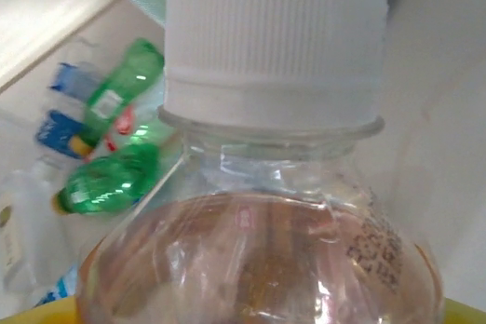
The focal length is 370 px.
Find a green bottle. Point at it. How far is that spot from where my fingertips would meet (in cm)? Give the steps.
Where the fingertips would meet: at (255, 294), depth ≈ 9.4 cm
Green bottle: at (139, 70), depth ≈ 41.2 cm
Forward = object depth − fingertip depth = 41.2 − 9.4 = 31.8 cm
Right of the fingertips ≈ -12.7 cm
Down from the fingertips ≈ -13.9 cm
Total distance = √(forward² + right² + down²) = √(31.8² + (-12.7)² + (-13.9)²) = 37.0 cm
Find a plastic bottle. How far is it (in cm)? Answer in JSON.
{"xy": [35, 252], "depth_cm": 39.5}
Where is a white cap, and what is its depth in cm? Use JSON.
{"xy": [272, 49], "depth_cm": 7.2}
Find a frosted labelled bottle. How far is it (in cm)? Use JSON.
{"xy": [277, 94], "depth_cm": 7.4}
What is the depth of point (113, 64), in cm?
55.5
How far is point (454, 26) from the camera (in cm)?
27.9
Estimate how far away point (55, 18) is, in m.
0.679
